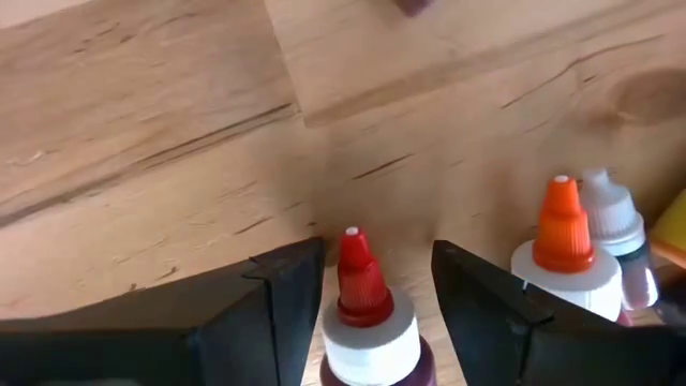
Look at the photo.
(1) Camera distance of the spot at column 613, row 102 (cm)? A rough figure will do. Use a full sentence.
Solution: The distance between the lens and the spot at column 613, row 102 is 9cm.
(2) How far from the camera would you say the spot at column 653, row 281 is (cm)? A rough figure will do. Use a full sentence.
Solution: The camera depth at the spot at column 653, row 281 is 10cm.
(3) Quick one: depth of the spot at column 313, row 157 (cm)? A rough figure will do. Use a full sentence.
Solution: As far as I can tell, the spot at column 313, row 157 is 9cm from the camera.
(4) Quick one: depth of the spot at column 546, row 278 (cm)? A rough figure will do. Use a full sentence.
Solution: The spot at column 546, row 278 lies at roughly 9cm from the camera.
(5) Depth reading at the spot at column 60, row 263 (cm)? A rough figure will do. Use a full sentence.
Solution: The distance between the camera and the spot at column 60, row 263 comes out to 9cm.
(6) how far the spot at column 313, row 157 from the spot at column 272, row 254
(Unit: cm) A rough figure will do. Use a full sentence.
Solution: The vector from the spot at column 313, row 157 to the spot at column 272, row 254 has a length of 3cm.
